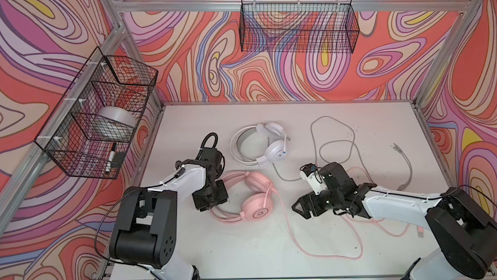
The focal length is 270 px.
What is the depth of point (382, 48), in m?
1.09
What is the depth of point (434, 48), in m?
1.09
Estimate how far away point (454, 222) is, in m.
0.47
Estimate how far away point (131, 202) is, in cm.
47.7
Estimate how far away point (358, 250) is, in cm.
83.3
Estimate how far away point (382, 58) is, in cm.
113.5
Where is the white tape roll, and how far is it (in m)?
(110, 123), 0.711 m
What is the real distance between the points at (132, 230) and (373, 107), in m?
1.10
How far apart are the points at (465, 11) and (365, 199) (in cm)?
79.0
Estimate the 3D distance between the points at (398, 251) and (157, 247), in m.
0.71
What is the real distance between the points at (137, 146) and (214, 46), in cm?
50.4
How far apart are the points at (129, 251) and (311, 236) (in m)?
0.56
